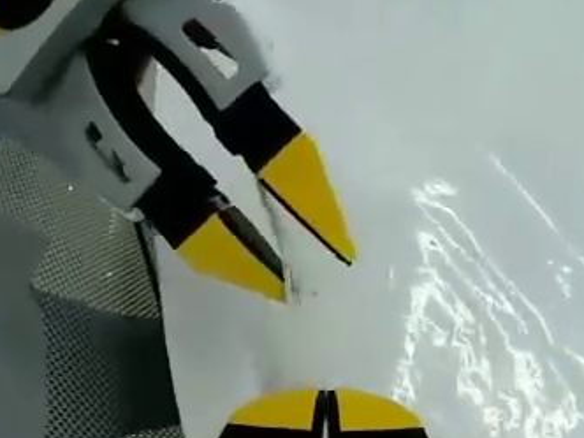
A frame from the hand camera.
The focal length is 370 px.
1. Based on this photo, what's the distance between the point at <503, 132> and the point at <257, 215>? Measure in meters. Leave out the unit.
0.194
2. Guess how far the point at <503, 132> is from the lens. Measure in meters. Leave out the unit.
0.244
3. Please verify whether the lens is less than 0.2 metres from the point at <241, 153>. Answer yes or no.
Yes.
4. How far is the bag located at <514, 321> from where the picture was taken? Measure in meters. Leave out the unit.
0.159
